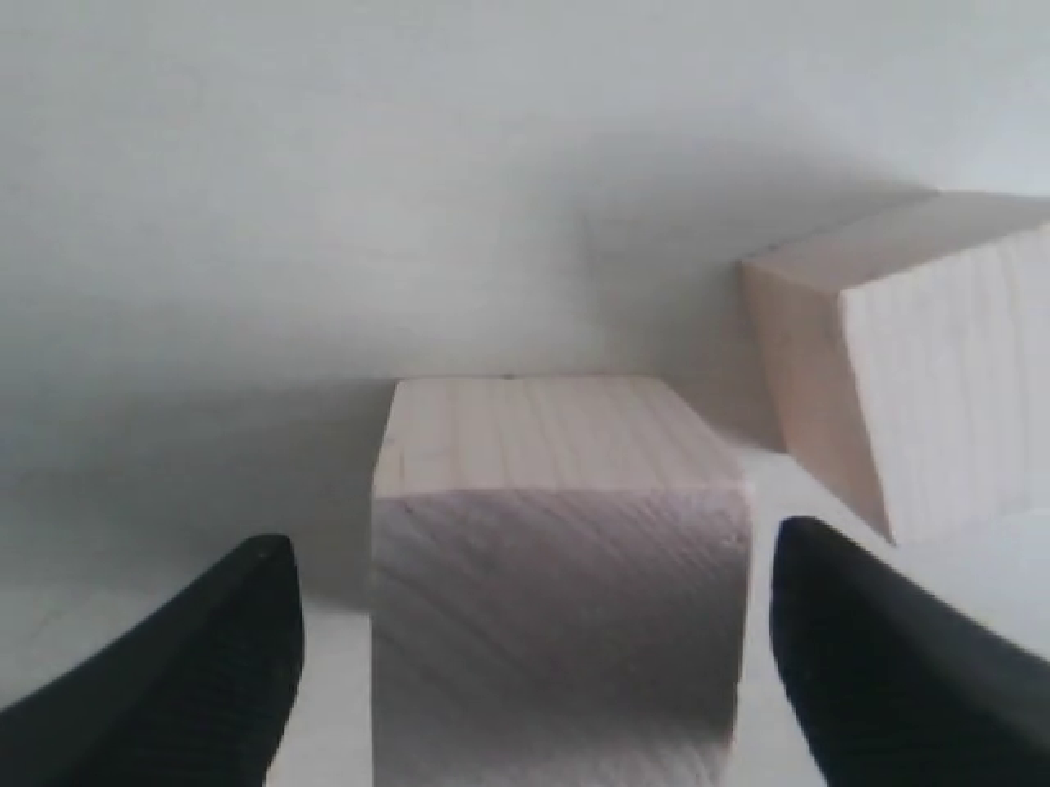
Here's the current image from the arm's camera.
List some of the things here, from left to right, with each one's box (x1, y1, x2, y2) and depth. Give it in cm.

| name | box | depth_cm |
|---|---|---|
| wooden block | [372, 377, 750, 787] | 10.1 |
| wooden block | [743, 193, 1050, 543] | 11.0 |

